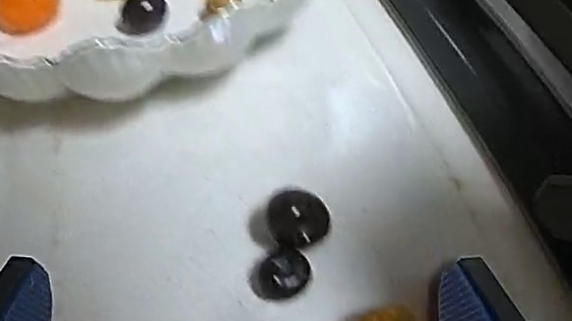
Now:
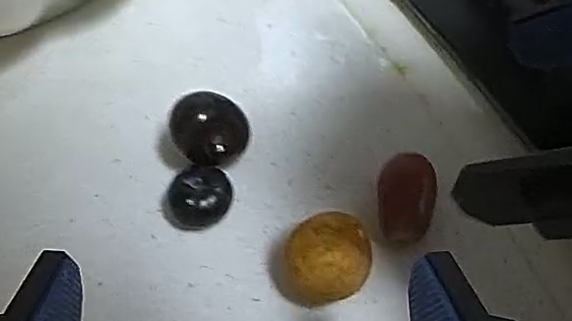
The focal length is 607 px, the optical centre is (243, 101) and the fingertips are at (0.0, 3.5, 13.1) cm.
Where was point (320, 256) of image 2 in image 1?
out of view
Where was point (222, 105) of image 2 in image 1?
[312, 203]
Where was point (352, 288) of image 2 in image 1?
out of view
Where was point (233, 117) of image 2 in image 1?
[319, 213]
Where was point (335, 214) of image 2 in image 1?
[396, 306]
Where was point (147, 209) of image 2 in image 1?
[235, 277]
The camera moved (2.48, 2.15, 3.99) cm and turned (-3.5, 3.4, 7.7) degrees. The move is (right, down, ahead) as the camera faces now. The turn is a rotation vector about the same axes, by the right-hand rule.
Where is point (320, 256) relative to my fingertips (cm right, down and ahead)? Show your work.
Same point in image 1: out of view, so can't triangulate
Depth by eye: about 16.1 cm
Right of the camera = (x - centre x) * depth / focal length = (320 - 243) * 16.1 / 607 = 2.0 cm
Down from the camera = (y - centre y) * depth / focal length = (256 - 101) * 16.1 / 607 = 4.1 cm
Offset = (right, down, depth) - fingertips = (2.0, 4.1, 16.1) - (0.0, 3.5, 13.1) = (2.0, 0.6, 3.0) cm
Between the fingers? no
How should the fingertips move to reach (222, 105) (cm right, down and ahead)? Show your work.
Same point in image 1: (312, 203)
Lens distortion: small
With the camera's turn undone = (312, 203) rotated by (3.5, -3.4, -7.7) degrees = (286, 157)
Shift in x = 286 - 222 = 64 px
Pixels from centre = 286 - 243 = 43 px
Depth = (focal length * move right - pixels from centre * move ahead) / shift = (607 * 2.48 - 43 * 3.99) / 64 = (1505.36 - 171.57) / 64 = 1333.79 / 64 = 20.8 cm
Right of the camera = (x - centre x) * depth / focal length = (222 - 243) * 20.8 / 607 = -0.7 cm
Down from the camera = (y - centre y) * depth / focal length = (105 - 101) * 20.8 / 607 = 0.1 cm
Offset = (right, down, depth) - fingertips = (-0.7, 0.1, 20.8) - (0.0, 3.5, 13.1) = (-0.7, -3.4, 7.7) cm
Between the fingers? no
